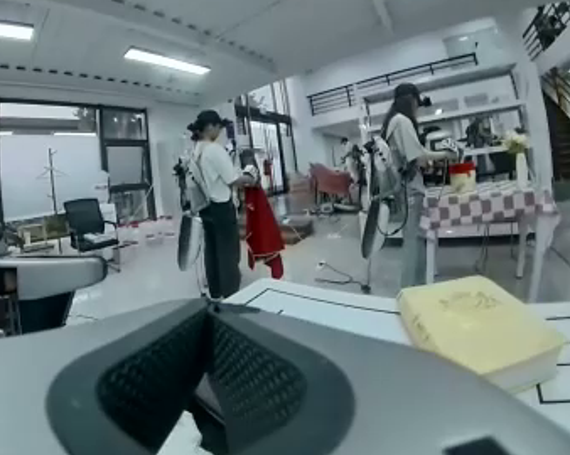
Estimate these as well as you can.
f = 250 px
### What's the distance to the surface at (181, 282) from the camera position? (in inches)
Looking through the camera, the surface at (181, 282) is about 105.4 in away.

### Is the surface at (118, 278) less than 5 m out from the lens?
Yes

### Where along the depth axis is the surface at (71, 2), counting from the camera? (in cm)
The surface at (71, 2) sits 108.3 cm from the camera.

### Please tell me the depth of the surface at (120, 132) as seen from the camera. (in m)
The camera is separated from the surface at (120, 132) by 3.718 m.

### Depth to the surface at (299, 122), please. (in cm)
The range from the camera to the surface at (299, 122) is 596.8 cm.

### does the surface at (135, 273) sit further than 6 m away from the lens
No

